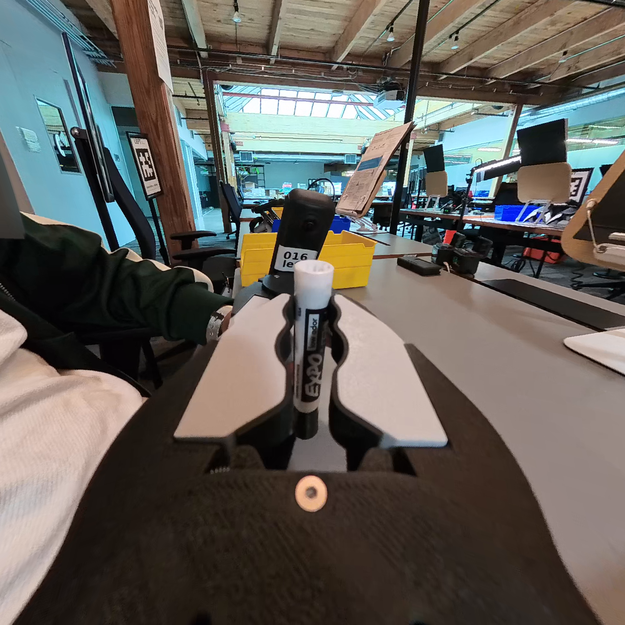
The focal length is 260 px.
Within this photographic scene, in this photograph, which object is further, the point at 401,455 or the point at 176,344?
the point at 176,344

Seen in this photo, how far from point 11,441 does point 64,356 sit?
143 millimetres

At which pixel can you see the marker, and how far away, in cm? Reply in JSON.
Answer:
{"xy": [311, 338], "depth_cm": 13.4}

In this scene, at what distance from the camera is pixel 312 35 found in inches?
176.48

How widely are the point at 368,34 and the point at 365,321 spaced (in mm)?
6468

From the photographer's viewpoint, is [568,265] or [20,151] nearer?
[20,151]

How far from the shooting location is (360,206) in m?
1.251

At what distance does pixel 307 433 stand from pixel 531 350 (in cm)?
37.9

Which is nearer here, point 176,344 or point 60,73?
point 176,344

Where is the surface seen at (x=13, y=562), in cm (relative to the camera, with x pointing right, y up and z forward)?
(-15.9, -13.2, 13.9)

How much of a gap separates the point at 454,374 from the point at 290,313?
0.284 metres

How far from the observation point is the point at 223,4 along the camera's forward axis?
3.811m

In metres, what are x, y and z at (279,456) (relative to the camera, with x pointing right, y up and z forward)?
(-0.028, -0.122, 0.222)

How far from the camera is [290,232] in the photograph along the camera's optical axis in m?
0.240

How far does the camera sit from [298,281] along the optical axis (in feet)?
0.396

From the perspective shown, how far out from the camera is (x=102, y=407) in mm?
232

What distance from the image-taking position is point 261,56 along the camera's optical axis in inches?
177.57

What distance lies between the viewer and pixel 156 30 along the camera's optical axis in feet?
4.610
